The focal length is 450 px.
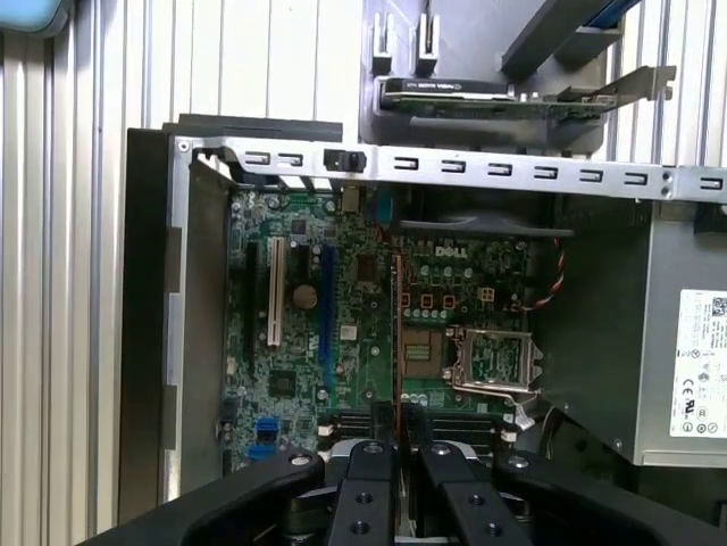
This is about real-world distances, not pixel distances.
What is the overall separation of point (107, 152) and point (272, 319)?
0.20m

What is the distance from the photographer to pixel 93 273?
37.2 cm

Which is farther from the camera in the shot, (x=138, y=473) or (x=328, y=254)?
(x=328, y=254)

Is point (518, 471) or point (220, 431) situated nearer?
point (518, 471)

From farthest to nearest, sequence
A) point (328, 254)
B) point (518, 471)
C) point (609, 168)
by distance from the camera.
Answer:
point (328, 254)
point (609, 168)
point (518, 471)

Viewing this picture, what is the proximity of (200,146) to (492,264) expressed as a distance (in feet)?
0.81

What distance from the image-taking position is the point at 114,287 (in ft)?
1.22

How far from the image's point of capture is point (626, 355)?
0.25 m

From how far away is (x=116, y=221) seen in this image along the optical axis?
1.217 feet

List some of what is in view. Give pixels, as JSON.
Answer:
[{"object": "ram", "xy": [397, 342]}]

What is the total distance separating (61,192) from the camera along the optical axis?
0.37 m

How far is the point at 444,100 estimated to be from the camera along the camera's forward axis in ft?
0.98

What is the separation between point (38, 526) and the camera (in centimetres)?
37.9

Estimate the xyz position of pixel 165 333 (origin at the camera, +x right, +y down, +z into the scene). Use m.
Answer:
(-0.095, 0.027, 0.213)

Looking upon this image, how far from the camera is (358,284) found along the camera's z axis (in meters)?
0.37

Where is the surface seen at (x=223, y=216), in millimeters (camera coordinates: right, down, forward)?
(-112, -48, 357)

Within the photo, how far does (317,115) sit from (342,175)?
0.616 feet
